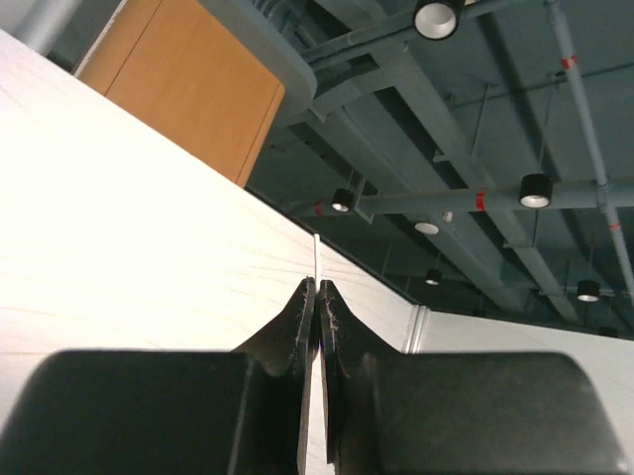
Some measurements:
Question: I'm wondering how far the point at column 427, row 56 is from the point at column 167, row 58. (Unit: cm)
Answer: About 171.6 centimetres

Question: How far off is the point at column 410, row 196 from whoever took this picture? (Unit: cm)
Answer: About 295.6 centimetres

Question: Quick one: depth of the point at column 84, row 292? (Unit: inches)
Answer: About 16.5 inches

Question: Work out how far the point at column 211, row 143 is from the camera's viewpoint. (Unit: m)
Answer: About 1.701 metres

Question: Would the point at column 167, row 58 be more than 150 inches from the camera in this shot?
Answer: No

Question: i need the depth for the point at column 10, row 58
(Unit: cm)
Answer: About 37.9 centimetres

